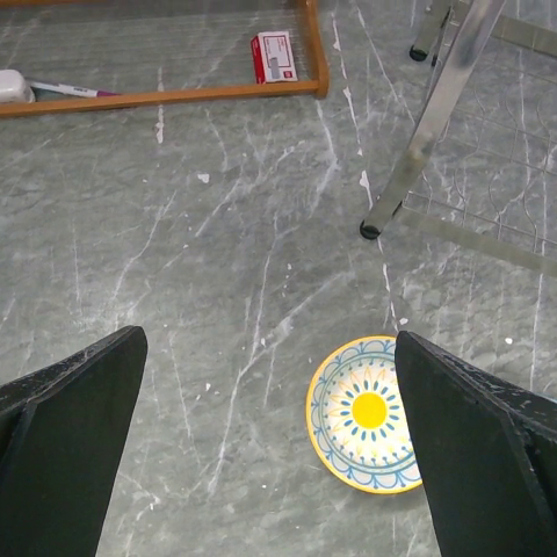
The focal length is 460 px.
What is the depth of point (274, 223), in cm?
48.6
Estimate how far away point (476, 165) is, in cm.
53.1
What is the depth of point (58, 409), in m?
0.088
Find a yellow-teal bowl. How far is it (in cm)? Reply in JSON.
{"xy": [367, 412], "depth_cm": 40.9}
